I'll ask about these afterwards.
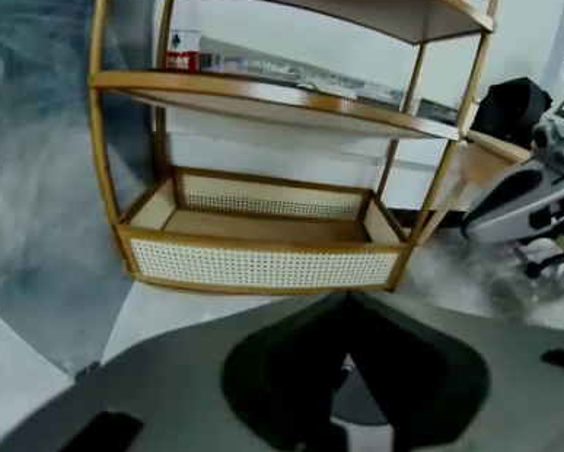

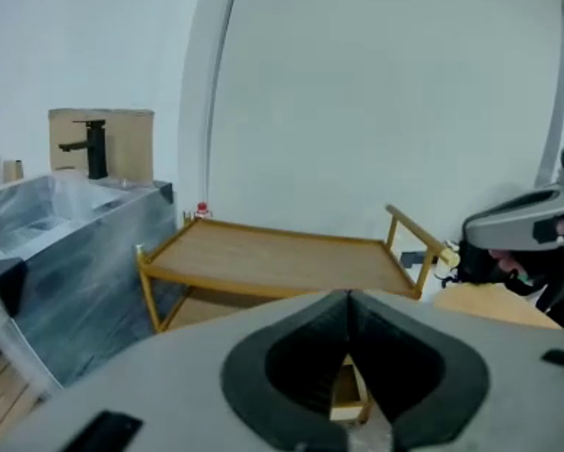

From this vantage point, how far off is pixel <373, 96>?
I'd say 63.4 cm.
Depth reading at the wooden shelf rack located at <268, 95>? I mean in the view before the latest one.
About 26.3 cm from the camera.
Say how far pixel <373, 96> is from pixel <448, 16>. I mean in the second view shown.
About 49.7 cm.
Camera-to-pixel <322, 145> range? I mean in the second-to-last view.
57.6 cm.
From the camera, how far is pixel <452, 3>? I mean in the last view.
The depth is 40.4 cm.
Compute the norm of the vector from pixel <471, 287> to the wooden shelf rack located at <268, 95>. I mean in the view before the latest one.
About 81.6 cm, straight-line.
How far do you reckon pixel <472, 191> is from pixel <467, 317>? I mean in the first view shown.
96.7 cm or so.
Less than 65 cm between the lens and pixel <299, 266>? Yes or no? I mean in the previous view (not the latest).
Yes
